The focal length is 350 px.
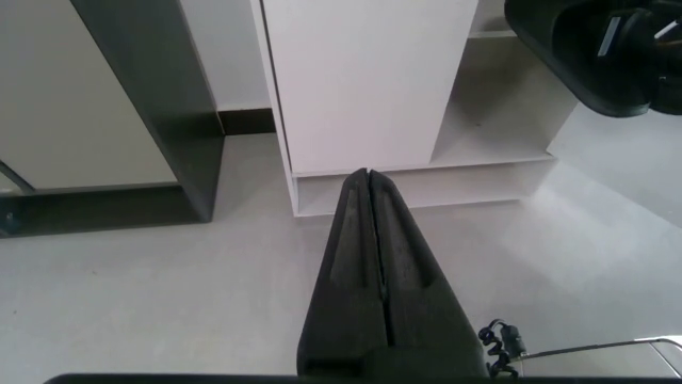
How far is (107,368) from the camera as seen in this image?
0.512 m

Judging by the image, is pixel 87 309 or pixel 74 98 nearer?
pixel 74 98

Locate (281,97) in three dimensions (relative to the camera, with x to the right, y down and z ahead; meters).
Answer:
(-0.074, -0.126, 0.446)

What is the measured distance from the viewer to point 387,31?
393mm

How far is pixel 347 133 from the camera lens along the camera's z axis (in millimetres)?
504

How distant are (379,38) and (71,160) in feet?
1.504

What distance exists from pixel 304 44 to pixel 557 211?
1.910ft

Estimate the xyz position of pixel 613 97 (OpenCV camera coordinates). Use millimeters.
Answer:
(285, -102, 359)

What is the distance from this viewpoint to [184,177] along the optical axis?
55.2cm

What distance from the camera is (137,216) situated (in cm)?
63.8

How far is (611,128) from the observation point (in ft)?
1.622

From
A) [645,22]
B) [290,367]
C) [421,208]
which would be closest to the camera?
[645,22]

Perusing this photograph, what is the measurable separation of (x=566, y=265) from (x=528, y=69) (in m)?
0.360

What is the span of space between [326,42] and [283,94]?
0.282 feet

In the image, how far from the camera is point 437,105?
1.575 feet

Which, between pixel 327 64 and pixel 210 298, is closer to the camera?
pixel 327 64

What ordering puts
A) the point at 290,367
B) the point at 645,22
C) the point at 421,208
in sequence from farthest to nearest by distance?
the point at 421,208
the point at 290,367
the point at 645,22

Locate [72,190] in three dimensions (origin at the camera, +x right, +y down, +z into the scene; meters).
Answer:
(-0.420, -0.009, 0.542)

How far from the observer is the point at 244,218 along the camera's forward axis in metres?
0.669

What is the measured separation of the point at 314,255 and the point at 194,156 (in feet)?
0.891

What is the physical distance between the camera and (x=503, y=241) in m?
0.639

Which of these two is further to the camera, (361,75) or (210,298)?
(210,298)

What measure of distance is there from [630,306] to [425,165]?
0.417 metres
